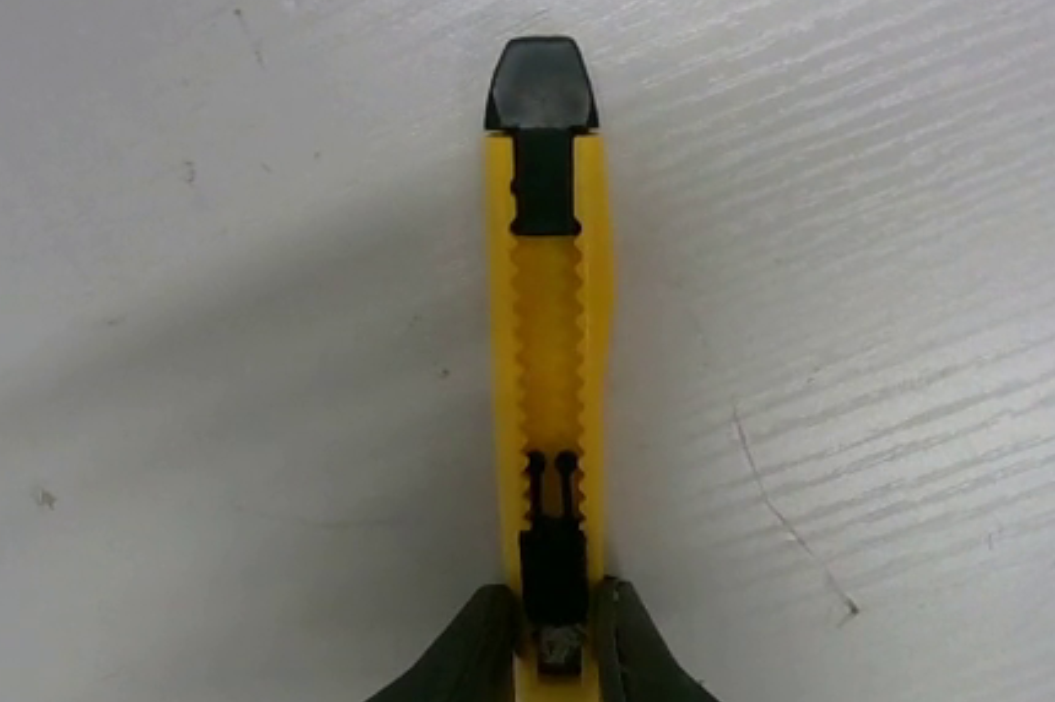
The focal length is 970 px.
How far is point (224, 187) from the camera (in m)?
0.13
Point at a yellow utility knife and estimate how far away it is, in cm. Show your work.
Pixel: (548, 200)
Opposite edges: (493, 389), (604, 384)
Size in pixels = sqrt((604 - 493)**2 + (389 - 384)**2) = 111 px
Physical size ~ 1.5 cm
Depth = focal length * physical size / size in pixels = 970 * 1.5 / 111 = 13.1 cm
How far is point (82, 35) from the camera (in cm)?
11.8
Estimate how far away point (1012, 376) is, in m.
0.14
